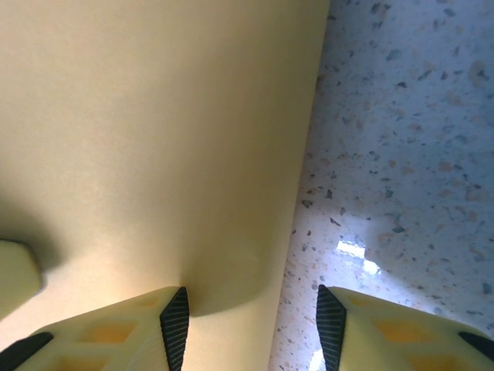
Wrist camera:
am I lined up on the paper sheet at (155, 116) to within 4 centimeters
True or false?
False
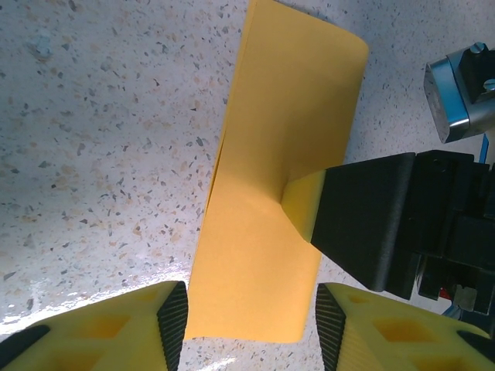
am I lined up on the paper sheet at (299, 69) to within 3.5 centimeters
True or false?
False
